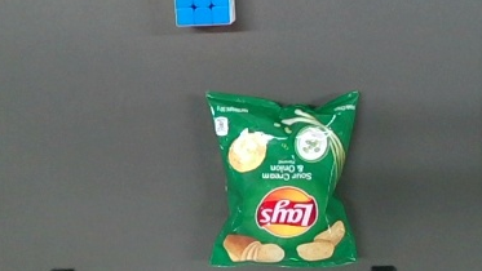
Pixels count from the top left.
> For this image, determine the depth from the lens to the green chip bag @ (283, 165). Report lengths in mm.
532mm
